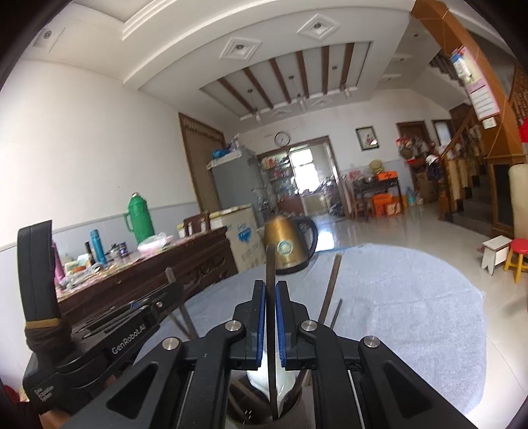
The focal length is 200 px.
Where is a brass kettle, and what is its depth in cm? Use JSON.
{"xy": [283, 233], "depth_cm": 70.9}
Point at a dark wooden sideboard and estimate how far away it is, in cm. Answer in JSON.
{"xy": [200, 261], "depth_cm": 86.1}
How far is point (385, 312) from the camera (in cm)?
33.8
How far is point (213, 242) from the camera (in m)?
0.988
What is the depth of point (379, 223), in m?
3.264
